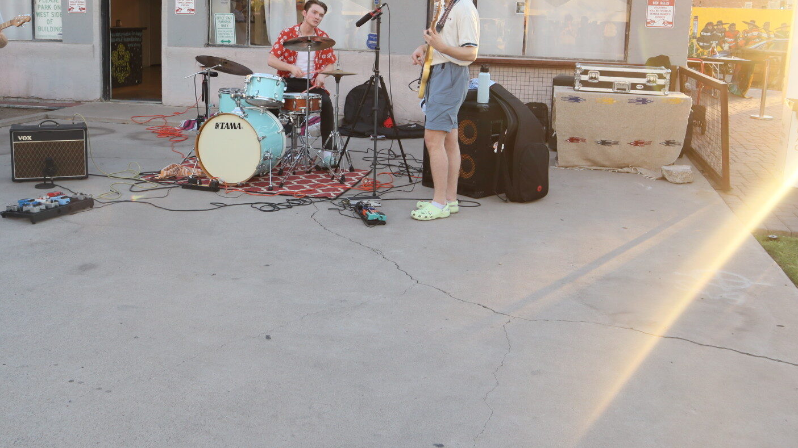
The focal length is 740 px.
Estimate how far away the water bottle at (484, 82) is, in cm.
639.5
